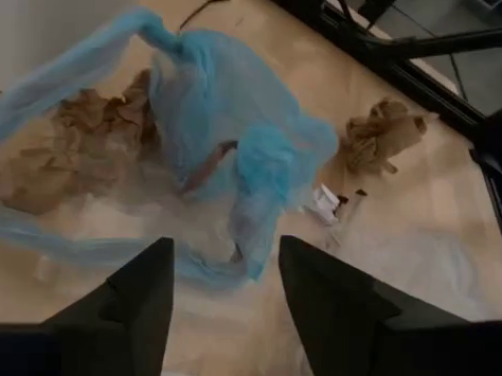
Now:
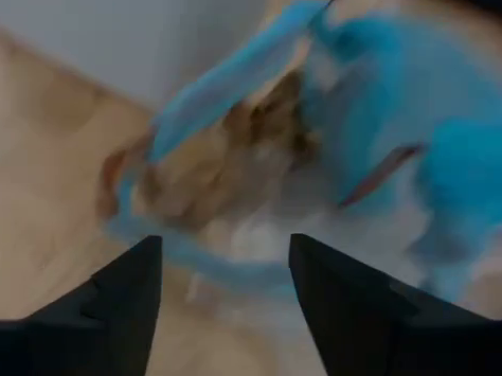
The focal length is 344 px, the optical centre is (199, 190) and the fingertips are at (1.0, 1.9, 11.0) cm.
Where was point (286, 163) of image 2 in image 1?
[134, 152]
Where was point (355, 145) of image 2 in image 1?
[185, 141]
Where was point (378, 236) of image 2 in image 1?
[209, 217]
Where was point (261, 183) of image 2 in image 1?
[111, 170]
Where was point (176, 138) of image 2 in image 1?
[7, 126]
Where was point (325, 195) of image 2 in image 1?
[168, 182]
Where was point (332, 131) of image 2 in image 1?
[168, 128]
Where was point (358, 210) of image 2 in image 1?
[194, 195]
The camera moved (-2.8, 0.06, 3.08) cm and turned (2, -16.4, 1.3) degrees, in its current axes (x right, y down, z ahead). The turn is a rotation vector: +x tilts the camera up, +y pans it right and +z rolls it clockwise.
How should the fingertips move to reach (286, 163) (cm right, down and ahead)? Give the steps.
Same point in image 1: (134, 152)
Lens distortion: small
With the camera's turn undone = (134, 152) rotated by (-2, 16.4, -1.3) degrees = (233, 165)
Parallax in x = 233 - 286 = -53 px
Pixels from centre = 233 - 199 = 34 px
Depth = (focal length * move right - pixels from centre * move ahead) / parallax = (344 * (-2.8) - 34 * 3.08) / (-53) = (-963.2 - 104.72) / (-53) = -1067.92 / (-53) = 20.1 cm
Right of the camera = (x - centre x) * depth / focal length = (286 - 199) * 20.1 / 344 = 5.1 cm
Down from the camera = (y - centre y) * depth / focal length = (163 - 190) * 20.1 / 344 = -1.6 cm
Offset = (right, down, depth) - fingertips = (5.1, -1.6, 20.1) - (1.0, 1.9, 11.0) = (4.1, -3.5, 9.1) cm
Would the fingertips close on that exact spot? no
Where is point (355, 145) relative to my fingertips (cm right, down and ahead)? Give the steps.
Same point in image 1: (185, 141)
Lens distortion: small
With the camera's turn undone = (185, 141) rotated by (-2, 16.4, -1.3) degrees = (284, 151)
Parallax in x = 284 - 355 = -71 px
Pixels from centre = 284 - 199 = 85 px
Depth = (focal length * move right - pixels from centre * move ahead) / parallax = (344 * (-2.8) - 85 * 3.08) / (-71) = (-963.2 - 261.8) / (-71) = -1225 / (-71) = 17.3 cm
Right of the camera = (x - centre x) * depth / focal length = (355 - 199) * 17.3 / 344 = 7.8 cm
Down from the camera = (y - centre y) * depth / focal length = (145 - 190) * 17.3 / 344 = -2.3 cm
Offset = (right, down, depth) - fingertips = (7.8, -2.3, 17.3) - (1.0, 1.9, 11.0) = (6.8, -4.2, 6.3) cm
Would the fingertips close on that exact spot? no
